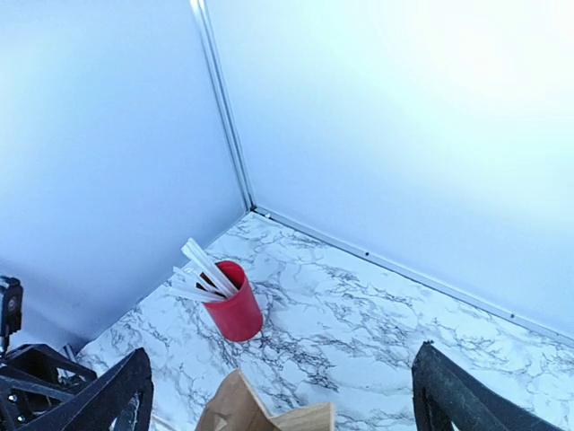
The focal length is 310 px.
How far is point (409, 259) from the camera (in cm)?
70.7
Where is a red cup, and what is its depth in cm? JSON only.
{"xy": [238, 318], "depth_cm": 59.0}
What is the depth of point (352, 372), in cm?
53.9
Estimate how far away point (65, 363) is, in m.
0.231
